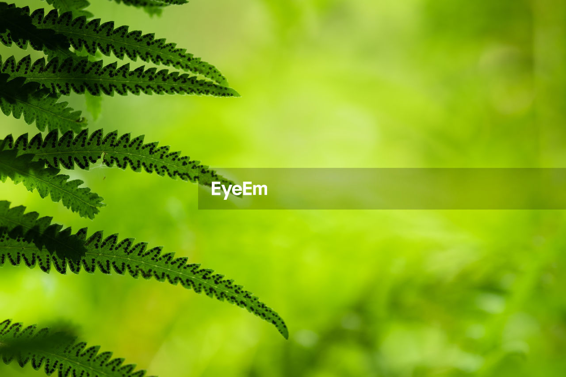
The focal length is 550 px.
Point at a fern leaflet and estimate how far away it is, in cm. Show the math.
Location: (121, 43)
Edge pixels: (21, 10), (225, 78)
Span in pixels = √((225 - 21)² + (78 - 10)²) = 215 px
Physical span ≈ 6.5 cm
Distance = focal length × physical span / span in pixels = 550 × 6.5 / 215 = 16.6 cm
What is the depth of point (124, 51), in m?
0.17
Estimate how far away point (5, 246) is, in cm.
15.9
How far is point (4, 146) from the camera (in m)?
0.16
